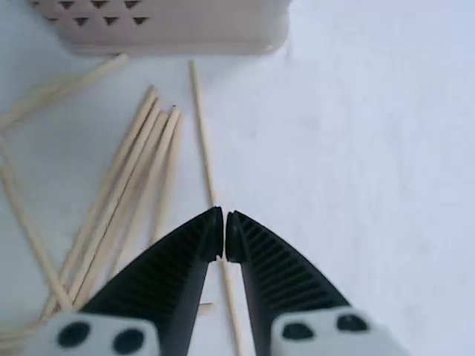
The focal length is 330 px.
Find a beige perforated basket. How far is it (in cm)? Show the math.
Pixel: (93, 26)
Edge pixels: (52, 26), (287, 26)
Size in the image = 287 − 52 = 235 px
True size ≈ 13.4 cm
Depth = focal length × true size / size in the image = 330 × 13.4 / 235 = 18.8 cm
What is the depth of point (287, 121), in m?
0.208
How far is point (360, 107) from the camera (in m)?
0.210
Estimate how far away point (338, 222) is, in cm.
20.2
